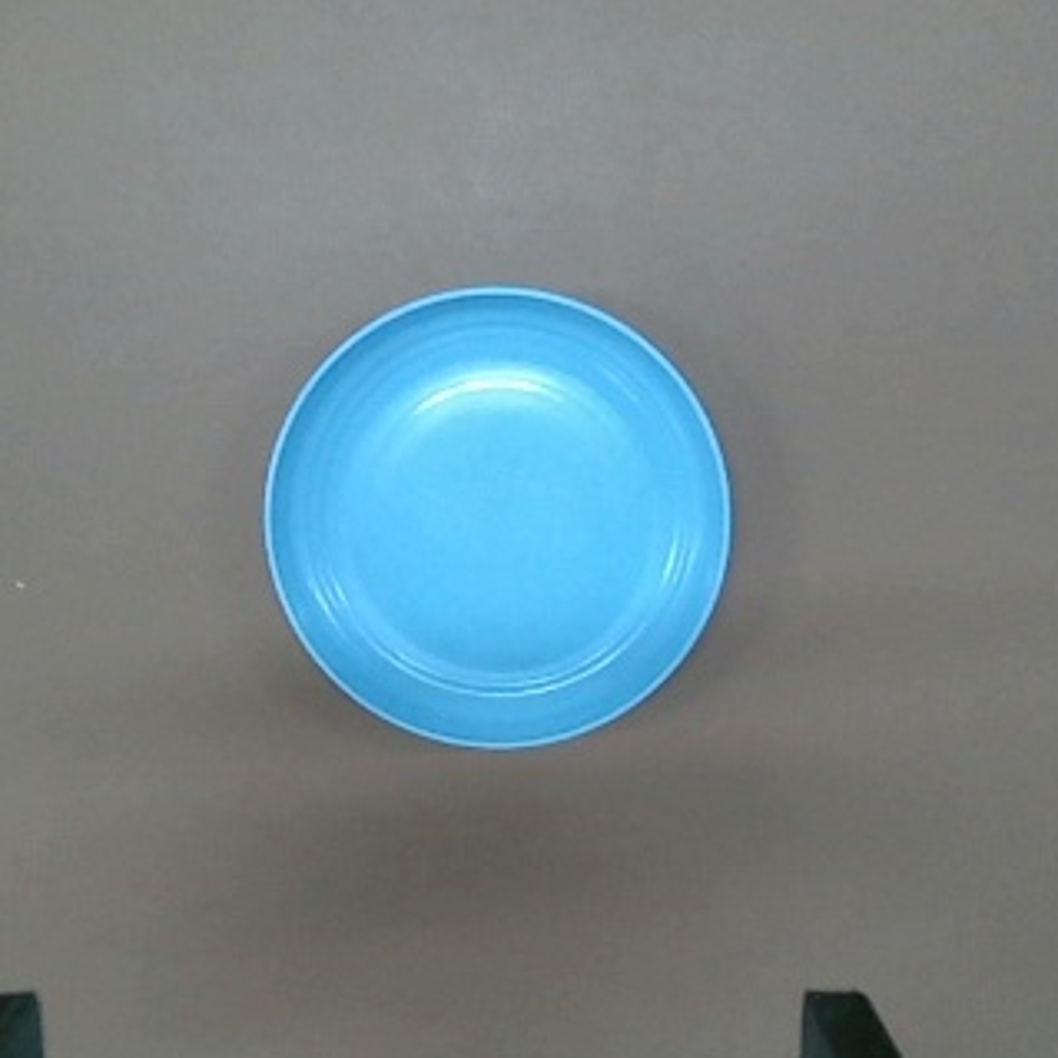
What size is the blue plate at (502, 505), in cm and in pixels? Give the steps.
Actual size ~ 19.6 cm
Edge pixels: (266, 519), (727, 519)
Size in pixels = 727 - 266 = 461 px
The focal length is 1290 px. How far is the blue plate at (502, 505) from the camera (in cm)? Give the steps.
Distance = focal length * actual size / size in pixels = 1290 * 19.6 / 461 = 54.8 cm
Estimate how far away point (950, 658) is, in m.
0.577
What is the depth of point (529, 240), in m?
0.550
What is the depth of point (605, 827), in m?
0.589
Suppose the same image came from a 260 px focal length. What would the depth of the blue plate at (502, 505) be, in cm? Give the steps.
Distance = focal length * actual size / size in pixels = 260 * 19.6 / 461 = 11.1 cm
